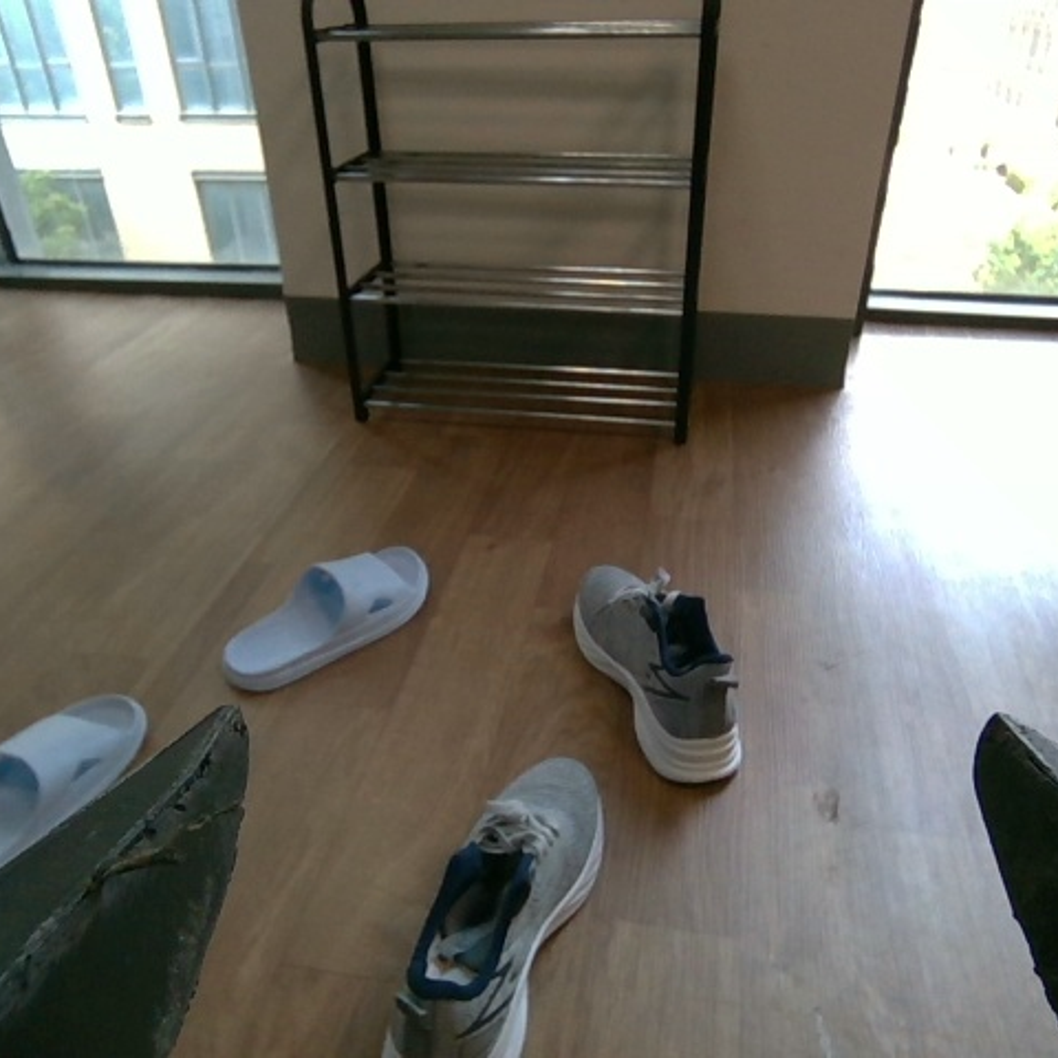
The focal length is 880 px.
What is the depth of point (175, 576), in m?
1.041
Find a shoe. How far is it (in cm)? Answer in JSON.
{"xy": [523, 871], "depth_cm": 57.3}
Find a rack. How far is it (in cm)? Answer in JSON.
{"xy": [644, 285], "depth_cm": 136.2}
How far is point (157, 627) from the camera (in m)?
0.960
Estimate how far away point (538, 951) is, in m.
0.629
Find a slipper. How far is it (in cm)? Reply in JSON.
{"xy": [347, 605], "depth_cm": 86.5}
